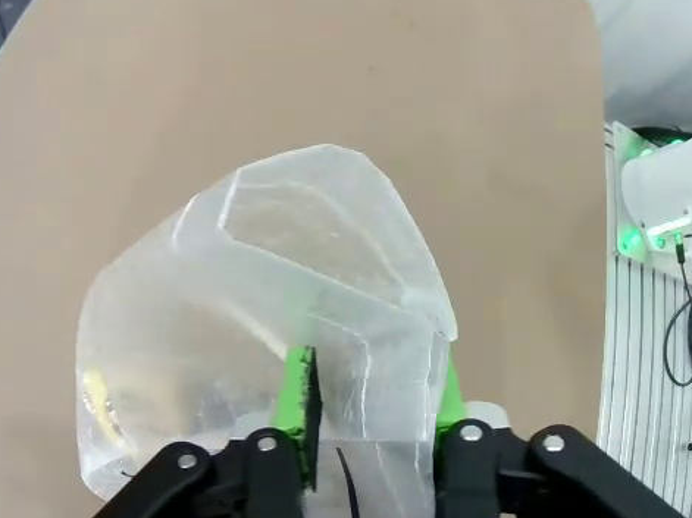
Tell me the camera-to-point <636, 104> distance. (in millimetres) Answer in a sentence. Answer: Point <636, 104> sits 1529 mm from the camera.
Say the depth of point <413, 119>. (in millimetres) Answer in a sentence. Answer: In camera coordinates, point <413, 119> has a depth of 456 mm.
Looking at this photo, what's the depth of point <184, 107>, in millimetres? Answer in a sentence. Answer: Looking through the camera, point <184, 107> is about 382 mm away.
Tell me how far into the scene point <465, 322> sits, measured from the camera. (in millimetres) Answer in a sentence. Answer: The camera sees point <465, 322> at a depth of 420 mm.
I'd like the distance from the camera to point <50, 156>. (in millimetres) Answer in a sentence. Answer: The distance from the camera to point <50, 156> is 336 mm.
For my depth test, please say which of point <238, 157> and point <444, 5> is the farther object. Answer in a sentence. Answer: Of point <238, 157> and point <444, 5>, the one farther from the camera is point <444, 5>.
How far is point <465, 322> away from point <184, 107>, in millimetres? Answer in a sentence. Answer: From point <465, 322> to point <184, 107> it is 279 mm.
